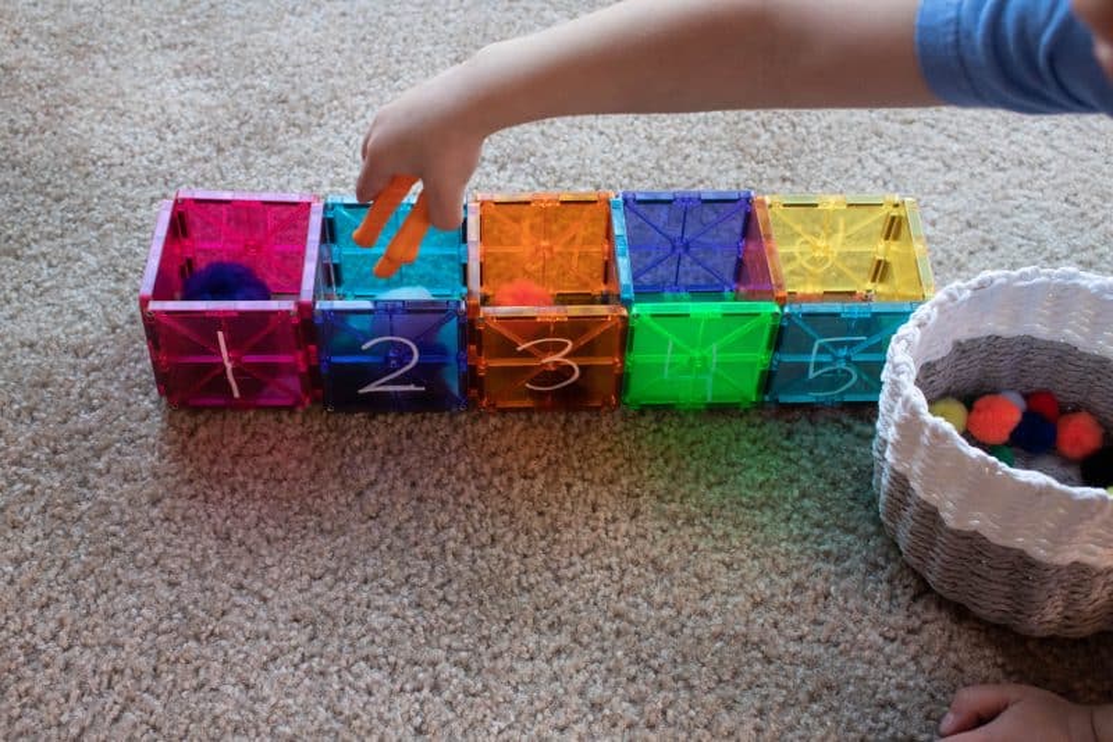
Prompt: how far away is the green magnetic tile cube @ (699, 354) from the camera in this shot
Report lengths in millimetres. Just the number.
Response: 994

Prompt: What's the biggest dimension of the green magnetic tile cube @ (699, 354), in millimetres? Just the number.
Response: 76

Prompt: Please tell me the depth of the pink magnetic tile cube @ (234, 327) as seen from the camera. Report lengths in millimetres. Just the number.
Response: 972

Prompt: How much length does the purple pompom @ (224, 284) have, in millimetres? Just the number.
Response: 41

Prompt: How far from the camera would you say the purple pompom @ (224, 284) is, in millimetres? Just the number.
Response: 997

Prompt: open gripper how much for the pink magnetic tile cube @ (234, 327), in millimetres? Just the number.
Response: 87

